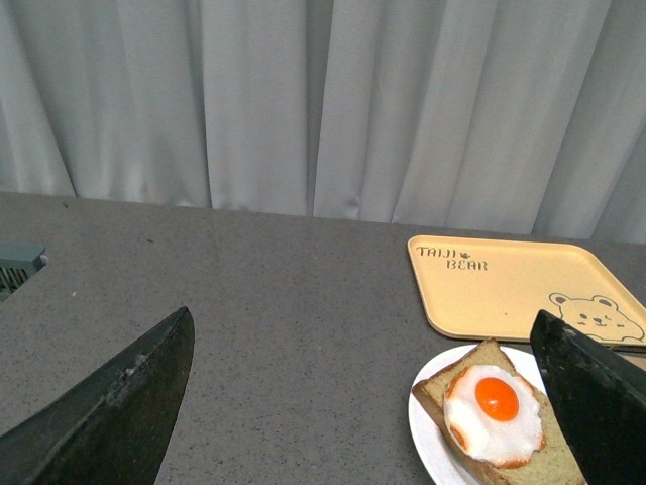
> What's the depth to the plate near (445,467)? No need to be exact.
I'd say 34 centimeters.
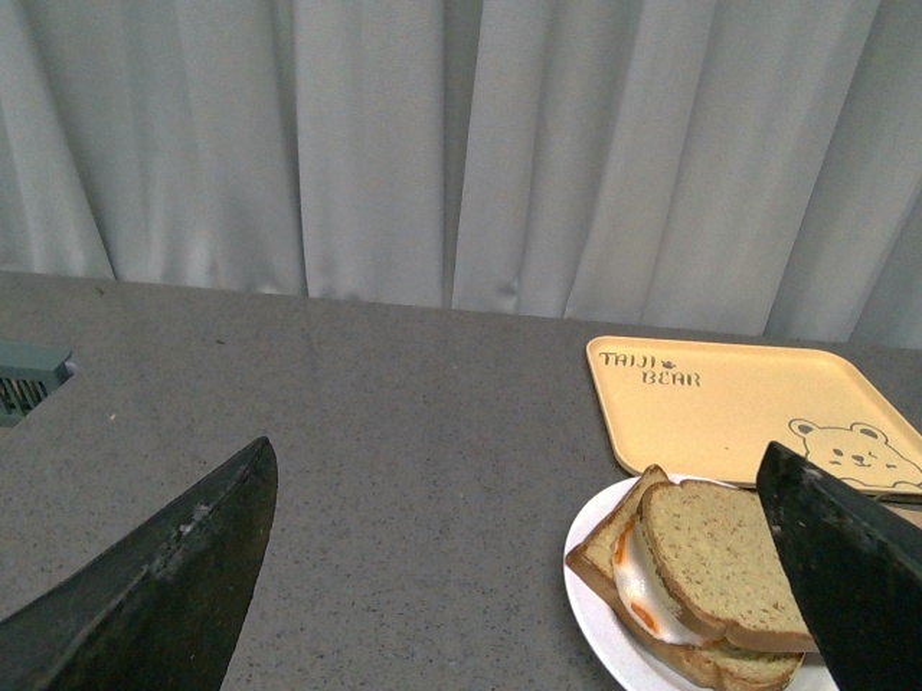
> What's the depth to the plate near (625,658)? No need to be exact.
I'd say 34 centimeters.
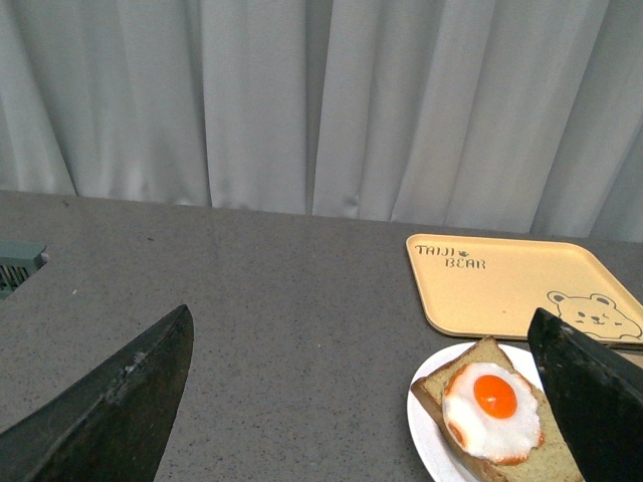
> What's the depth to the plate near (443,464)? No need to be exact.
I'd say 34 centimeters.
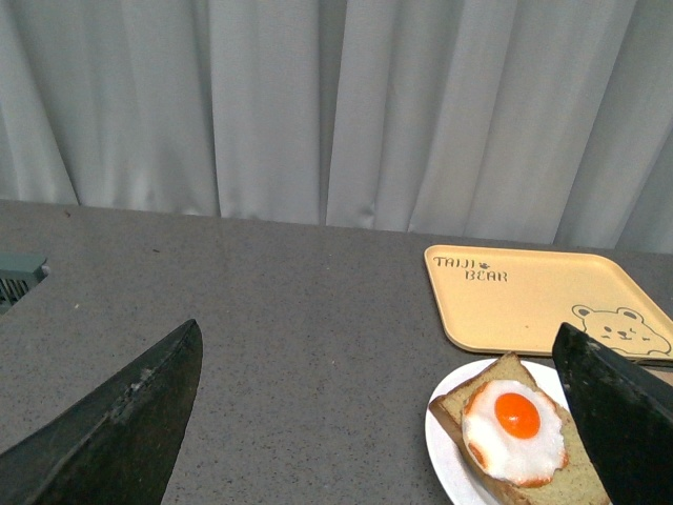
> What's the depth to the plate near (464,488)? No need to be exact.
I'd say 34 centimeters.
